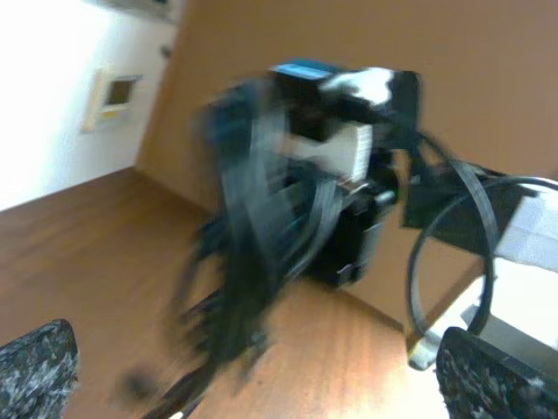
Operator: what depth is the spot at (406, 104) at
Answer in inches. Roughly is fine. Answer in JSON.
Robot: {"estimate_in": 11}
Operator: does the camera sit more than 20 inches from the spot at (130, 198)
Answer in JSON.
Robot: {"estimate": true}
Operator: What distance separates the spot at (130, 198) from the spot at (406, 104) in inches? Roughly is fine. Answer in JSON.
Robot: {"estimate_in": 28}
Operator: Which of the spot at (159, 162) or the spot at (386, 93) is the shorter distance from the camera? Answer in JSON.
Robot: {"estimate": "spot at (386, 93)"}
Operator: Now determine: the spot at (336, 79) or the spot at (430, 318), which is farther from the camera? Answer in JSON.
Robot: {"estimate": "spot at (430, 318)"}
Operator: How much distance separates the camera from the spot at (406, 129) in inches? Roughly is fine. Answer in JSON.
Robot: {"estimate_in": 11}
